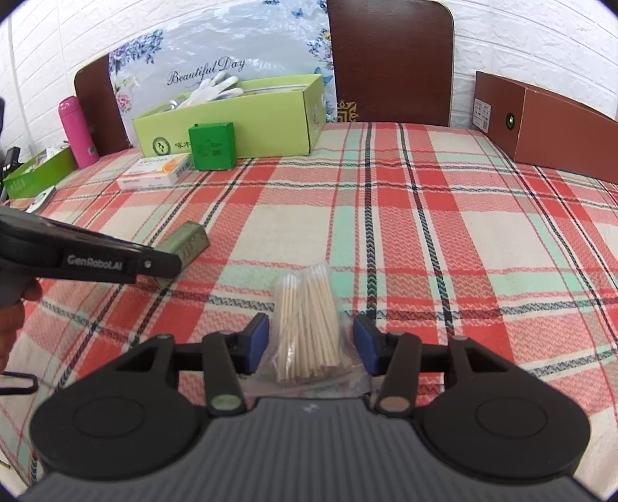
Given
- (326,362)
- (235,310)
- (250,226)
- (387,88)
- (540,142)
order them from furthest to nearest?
1. (387,88)
2. (540,142)
3. (250,226)
4. (235,310)
5. (326,362)

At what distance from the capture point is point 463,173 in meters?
0.30

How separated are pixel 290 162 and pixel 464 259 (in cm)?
23.6

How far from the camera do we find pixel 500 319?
0.16 metres

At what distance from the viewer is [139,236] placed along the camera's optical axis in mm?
262

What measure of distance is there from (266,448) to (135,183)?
40.7 centimetres

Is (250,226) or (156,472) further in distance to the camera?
(250,226)

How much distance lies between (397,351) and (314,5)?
0.51 metres

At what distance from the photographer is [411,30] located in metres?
0.35

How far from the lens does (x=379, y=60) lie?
395mm

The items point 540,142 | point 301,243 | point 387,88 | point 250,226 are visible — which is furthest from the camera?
point 387,88

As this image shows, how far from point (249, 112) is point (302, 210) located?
16.0cm

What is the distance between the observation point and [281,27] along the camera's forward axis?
37.6cm

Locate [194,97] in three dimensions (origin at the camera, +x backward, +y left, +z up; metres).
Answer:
(-0.384, 0.182, 0.241)

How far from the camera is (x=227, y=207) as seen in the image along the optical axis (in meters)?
0.28

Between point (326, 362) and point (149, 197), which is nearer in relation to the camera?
point (326, 362)

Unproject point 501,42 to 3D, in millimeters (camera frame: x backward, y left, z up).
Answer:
(-329, -350, 378)

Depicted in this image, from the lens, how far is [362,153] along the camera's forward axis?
1.153 feet

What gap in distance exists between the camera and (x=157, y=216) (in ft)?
0.94

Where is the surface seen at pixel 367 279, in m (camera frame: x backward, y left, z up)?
(-0.198, -0.040, -0.021)

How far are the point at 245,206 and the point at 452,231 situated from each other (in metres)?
0.20

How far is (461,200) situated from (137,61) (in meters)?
0.64
